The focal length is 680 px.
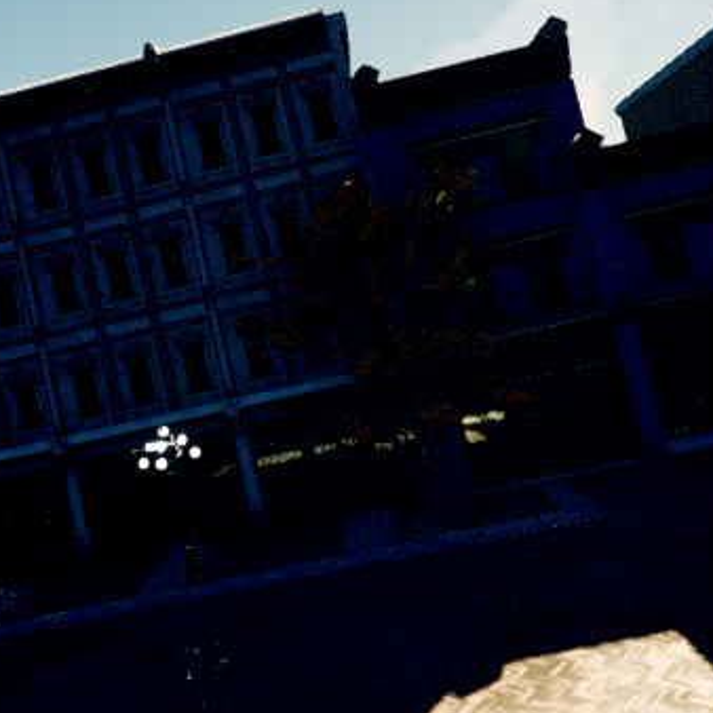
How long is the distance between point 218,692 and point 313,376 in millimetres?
8932

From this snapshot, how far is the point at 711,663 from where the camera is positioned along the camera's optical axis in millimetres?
9618

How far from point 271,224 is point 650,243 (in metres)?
10.1

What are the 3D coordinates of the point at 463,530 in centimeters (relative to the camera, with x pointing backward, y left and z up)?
(-1591, -233, -381)

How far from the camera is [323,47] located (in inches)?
704

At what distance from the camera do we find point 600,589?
12.2 metres

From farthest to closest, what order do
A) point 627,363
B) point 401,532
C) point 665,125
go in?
1. point 665,125
2. point 627,363
3. point 401,532

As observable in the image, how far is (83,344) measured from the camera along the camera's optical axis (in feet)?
60.6

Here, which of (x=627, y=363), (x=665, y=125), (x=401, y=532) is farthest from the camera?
(x=665, y=125)

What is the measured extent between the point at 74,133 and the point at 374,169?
858 centimetres

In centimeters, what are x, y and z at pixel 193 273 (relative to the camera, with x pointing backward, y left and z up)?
(-1852, 463, 241)

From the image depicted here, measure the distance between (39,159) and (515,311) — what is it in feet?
45.8

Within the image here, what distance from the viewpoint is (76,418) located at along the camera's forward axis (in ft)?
61.7

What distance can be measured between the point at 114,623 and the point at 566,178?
1467 centimetres

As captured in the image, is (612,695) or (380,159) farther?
(380,159)

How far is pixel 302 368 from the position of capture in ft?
61.4

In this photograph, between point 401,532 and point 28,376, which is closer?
point 401,532

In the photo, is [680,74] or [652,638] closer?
[652,638]

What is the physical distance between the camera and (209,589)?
15.5 metres

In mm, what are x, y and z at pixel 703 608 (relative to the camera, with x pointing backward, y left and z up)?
(-10972, -5124, -3676)

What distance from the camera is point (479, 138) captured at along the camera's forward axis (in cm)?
1766

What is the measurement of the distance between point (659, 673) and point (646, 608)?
180 centimetres

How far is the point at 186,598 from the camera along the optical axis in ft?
50.1
